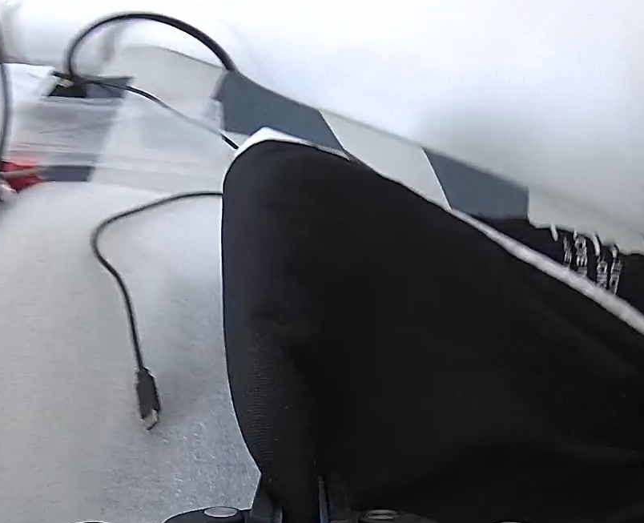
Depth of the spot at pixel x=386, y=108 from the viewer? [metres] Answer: Roughly 0.498 m.
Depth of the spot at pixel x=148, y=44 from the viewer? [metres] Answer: Roughly 0.446 m.
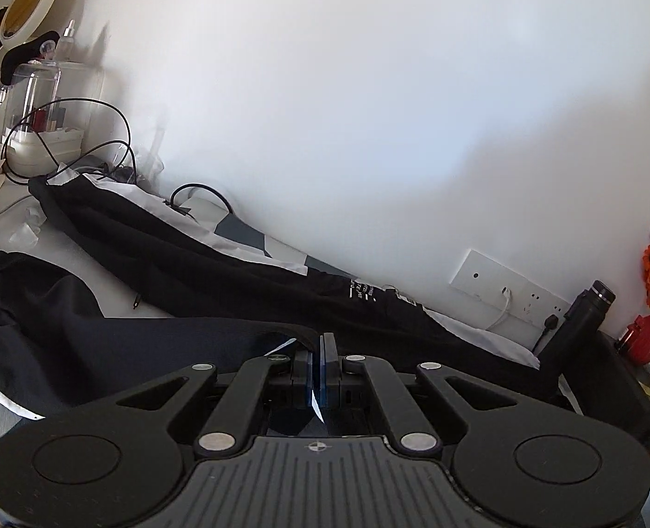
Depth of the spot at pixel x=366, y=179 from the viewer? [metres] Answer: Roughly 0.629 m.
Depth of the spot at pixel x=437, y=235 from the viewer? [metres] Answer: Roughly 0.656 m.
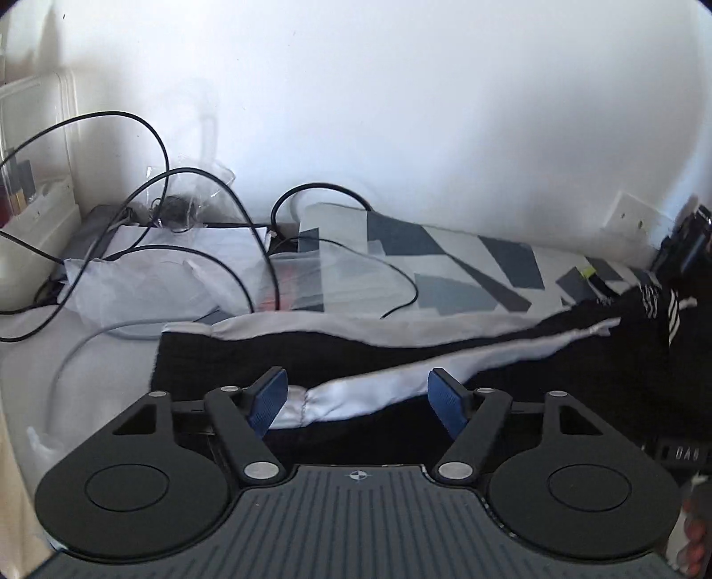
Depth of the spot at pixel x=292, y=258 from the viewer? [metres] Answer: Roughly 0.354 m.
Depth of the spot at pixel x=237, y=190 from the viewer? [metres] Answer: Roughly 0.389 m.
